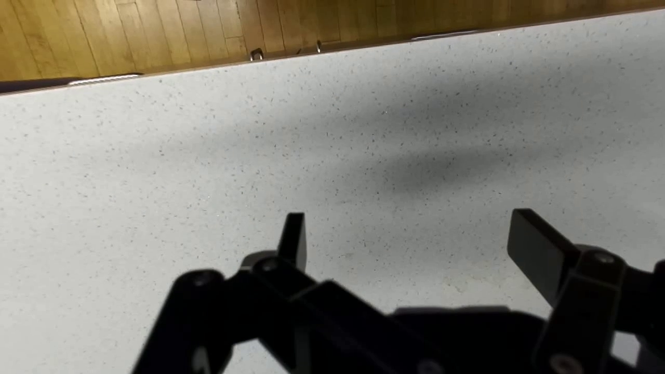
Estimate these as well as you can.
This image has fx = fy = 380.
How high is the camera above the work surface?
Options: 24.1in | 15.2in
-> 15.2in
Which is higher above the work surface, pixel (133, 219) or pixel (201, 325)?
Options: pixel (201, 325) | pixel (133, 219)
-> pixel (201, 325)
